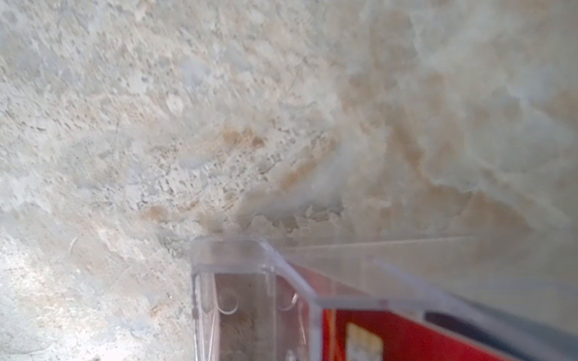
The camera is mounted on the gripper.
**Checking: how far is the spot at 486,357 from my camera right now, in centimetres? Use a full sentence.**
The spot at 486,357 sits 5.3 centimetres from the camera.

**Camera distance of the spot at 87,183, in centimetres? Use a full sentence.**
The spot at 87,183 has a depth from the camera of 11.1 centimetres.

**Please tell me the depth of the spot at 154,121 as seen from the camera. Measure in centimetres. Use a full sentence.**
The camera is separated from the spot at 154,121 by 11.2 centimetres.

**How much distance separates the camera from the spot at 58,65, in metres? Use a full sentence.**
From the viewpoint of this photo, the spot at 58,65 is 0.109 metres away.

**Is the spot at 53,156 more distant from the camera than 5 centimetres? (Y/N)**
Y.

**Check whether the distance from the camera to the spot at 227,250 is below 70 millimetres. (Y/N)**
N.

